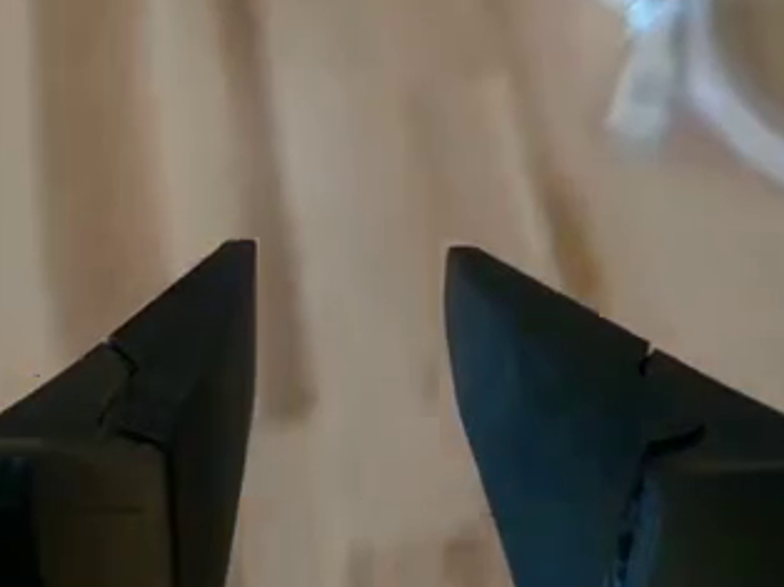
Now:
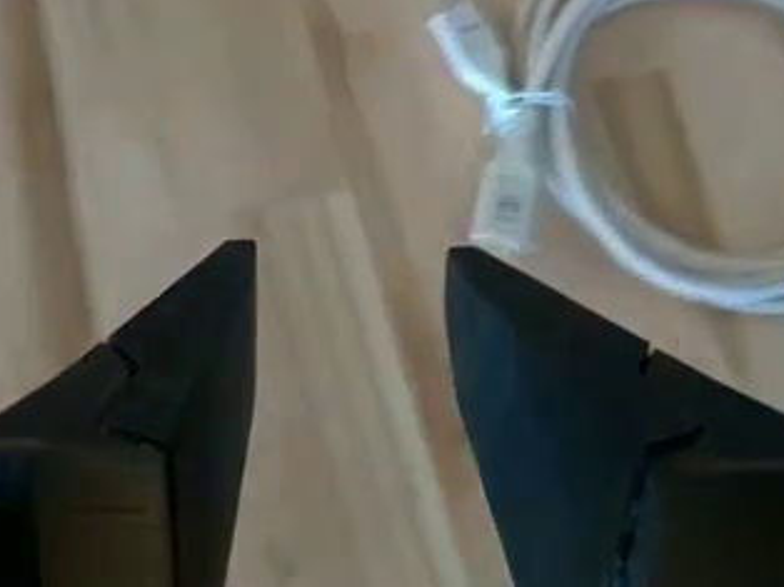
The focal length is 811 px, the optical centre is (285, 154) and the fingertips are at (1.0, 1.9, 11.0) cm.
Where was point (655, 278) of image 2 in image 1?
[776, 173]
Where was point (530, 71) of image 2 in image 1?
out of view
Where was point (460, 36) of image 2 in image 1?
out of view
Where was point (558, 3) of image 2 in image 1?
out of view
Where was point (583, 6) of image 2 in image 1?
out of view
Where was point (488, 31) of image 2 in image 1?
out of view
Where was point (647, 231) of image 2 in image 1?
[773, 127]
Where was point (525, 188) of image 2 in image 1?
[662, 81]
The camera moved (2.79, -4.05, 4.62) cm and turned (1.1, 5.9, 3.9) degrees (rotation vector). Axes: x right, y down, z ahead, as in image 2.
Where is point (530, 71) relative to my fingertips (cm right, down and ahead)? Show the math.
Same point in image 1: out of view, so can't triangulate
Estimated depth ≈ 27.9 cm
Right of the camera = (x - centre x) * depth / focal length = (530 - 285) * 27.9 / 811 = 8.4 cm
Down from the camera = (y - centre y) * depth / focal length = (71 - 154) * 27.9 / 811 = -2.9 cm
From the fingertips = (right, down, depth) - fingertips = (8.4, -2.9, 27.9) - (1.0, 1.9, 11.0) = (7.4, -4.8, 16.9) cm
Is that point where the fingertips would close? no
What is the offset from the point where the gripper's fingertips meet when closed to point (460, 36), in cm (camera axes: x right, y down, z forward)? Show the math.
Same point in image 1: out of view, so can't triangulate
Estimated depth ≈ 28.3 cm
Right of the camera = (x - centre x) * depth / focal length = (460 - 285) * 28.3 / 811 = 6.1 cm
Down from the camera = (y - centre y) * depth / focal length = (36 - 154) * 28.3 / 811 = -4.1 cm
From the fingertips = (right, down, depth) - fingertips = (6.1, -4.1, 28.3) - (1.0, 1.9, 11.0) = (5.1, -6.0, 17.3) cm
Is that point where the fingertips would close? no
